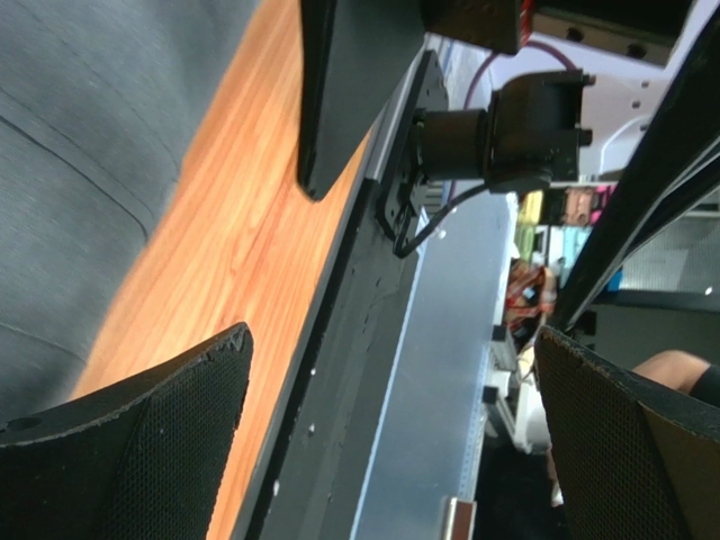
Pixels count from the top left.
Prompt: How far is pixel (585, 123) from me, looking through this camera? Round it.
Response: 36 cm

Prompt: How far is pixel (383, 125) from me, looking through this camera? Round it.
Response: 40 cm

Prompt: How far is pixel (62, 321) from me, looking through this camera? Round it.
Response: 13 cm

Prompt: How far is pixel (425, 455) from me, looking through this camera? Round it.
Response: 53 cm

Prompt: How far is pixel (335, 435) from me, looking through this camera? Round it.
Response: 35 cm

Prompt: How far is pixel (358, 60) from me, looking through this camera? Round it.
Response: 15 cm

